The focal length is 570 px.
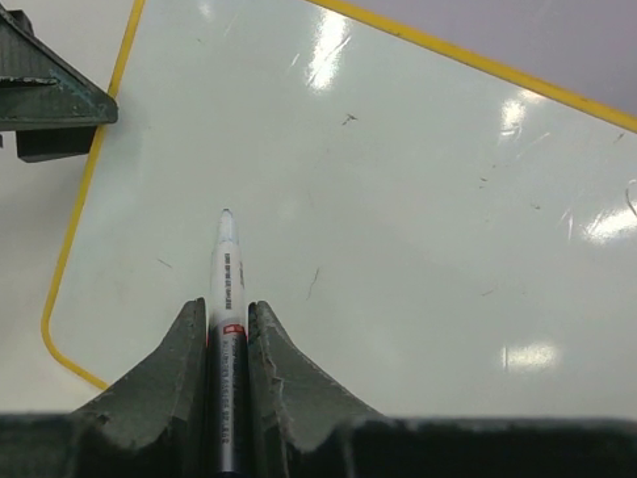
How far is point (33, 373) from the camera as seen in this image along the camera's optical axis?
15.04 inches

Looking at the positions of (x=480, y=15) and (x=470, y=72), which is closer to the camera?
(x=470, y=72)

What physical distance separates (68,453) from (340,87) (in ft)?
0.90

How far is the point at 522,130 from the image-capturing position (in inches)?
10.98

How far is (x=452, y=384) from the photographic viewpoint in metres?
0.31

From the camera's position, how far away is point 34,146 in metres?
0.35

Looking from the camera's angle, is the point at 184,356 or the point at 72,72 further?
the point at 72,72

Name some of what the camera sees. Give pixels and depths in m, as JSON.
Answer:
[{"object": "marker", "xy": [226, 311], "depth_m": 0.147}]

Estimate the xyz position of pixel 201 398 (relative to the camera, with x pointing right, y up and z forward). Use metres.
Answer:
(-0.022, -0.030, 0.103)

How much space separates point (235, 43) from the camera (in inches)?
11.73

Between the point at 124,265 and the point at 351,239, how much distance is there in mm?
144

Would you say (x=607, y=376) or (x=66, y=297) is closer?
(x=607, y=376)

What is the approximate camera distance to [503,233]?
0.29 metres

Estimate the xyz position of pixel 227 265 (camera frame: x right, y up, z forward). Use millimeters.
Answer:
(-28, -8, 171)

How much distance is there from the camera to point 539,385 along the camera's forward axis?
11.89 inches

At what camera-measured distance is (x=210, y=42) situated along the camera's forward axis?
0.985ft

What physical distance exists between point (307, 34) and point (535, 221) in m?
0.14

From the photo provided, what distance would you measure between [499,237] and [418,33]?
0.345ft
